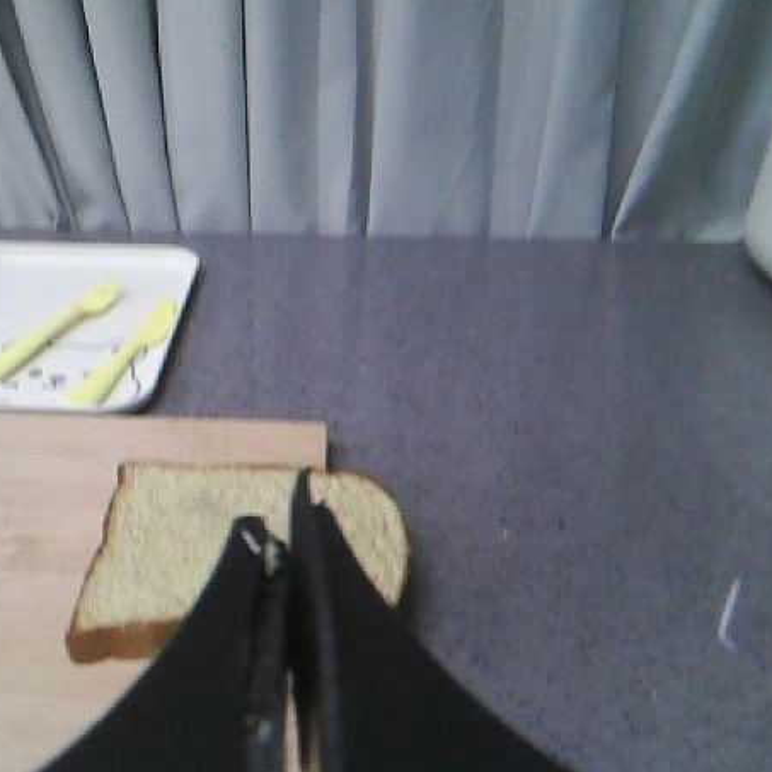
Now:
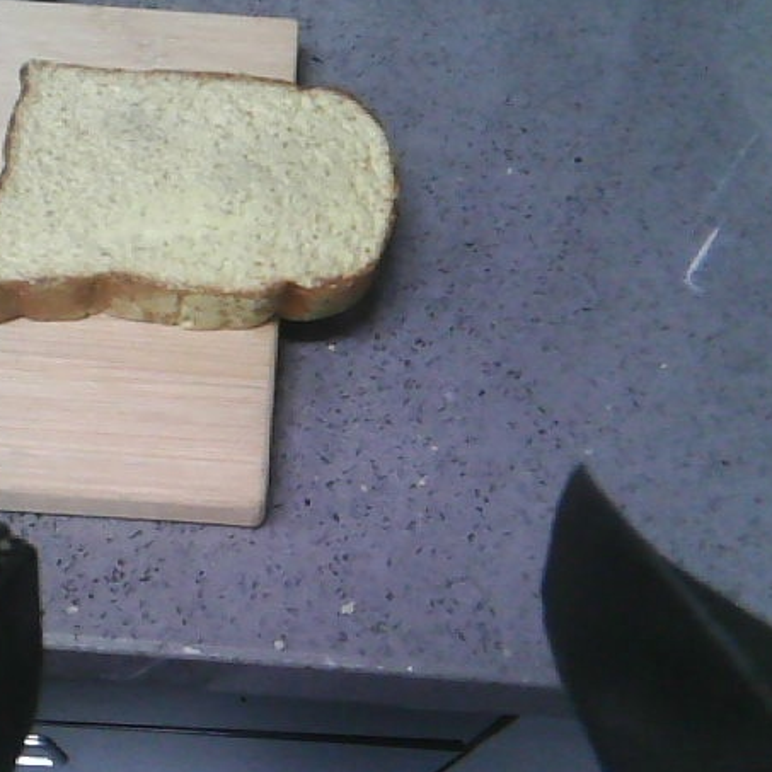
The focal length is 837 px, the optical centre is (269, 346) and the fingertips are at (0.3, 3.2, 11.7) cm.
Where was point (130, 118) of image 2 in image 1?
[200, 500]
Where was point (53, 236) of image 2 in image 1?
[140, 589]
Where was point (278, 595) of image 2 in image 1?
out of view
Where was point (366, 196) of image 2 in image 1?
[385, 554]
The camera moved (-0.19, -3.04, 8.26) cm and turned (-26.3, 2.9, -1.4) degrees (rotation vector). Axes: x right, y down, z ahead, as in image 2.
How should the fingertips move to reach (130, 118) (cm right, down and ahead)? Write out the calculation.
Match in image 1: (200, 500)
Lens distortion: small
With the camera's turn undone = (200, 500) rotated by (26.3, -2.9, 1.4) degrees = (155, 105)
Parallax in x = 155 - 130 = 25 px
Pixels from centre = 155 - 269 = -114 px
Depth = (focal length × move right - pixels from centre × move ahead) / parallax = (837 × (-0.19) - (-114) × 8.26) / 25 = (-159.03 - (-941.64)) / 25 = 782.61 / 25 = 31.3 cm
Right of the camera = (x - centre x) × depth / focal length = (130 - 269) × 31.3 / 837 = -5.2 cm
Down from the camera = (y - centre y) × depth / focal length = (118 - 346) × 31.3 / 837 = -8.5 cm
From the fingertips = (right, down, depth) - fingertips = (-5.2, -8.5, 31.3) - (0.3, 3.2, 11.7) = (-5.5, -11.7, 19.6) cm
Between the fingers? no
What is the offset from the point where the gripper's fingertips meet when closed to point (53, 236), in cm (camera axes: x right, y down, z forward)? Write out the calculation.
Match in image 1: (140, 589)
Lens distortion: small
With the camera's turn undone = (140, 589) rotated by (26.3, -2.9, 1.4) degrees = (98, 193)
Parallax in x = 98 - 53 = 45 px
Pixels from centre = 98 - 269 = -171 px
Depth = (focal length × move right - pixels from centre × move ahead) / parallax = (837 × (-0.19) - (-171) × 8.26) / 45 = (-159.03 - (-1412.46)) / 45 = 1253.43 / 45 = 27.9 cm
Right of the camera = (x - centre x) × depth / focal length = (53 - 269) × 27.9 / 837 = -7.2 cm
Down from the camera = (y - centre y) × depth / focal length = (236 - 346) × 27.9 / 837 = -3.7 cm
From the fingertips = (right, down, depth) - fingertips = (-7.2, -3.7, 27.9) - (0.3, 3.2, 11.7) = (-7.5, -6.9, 16.2) cm
Between the fingers? no
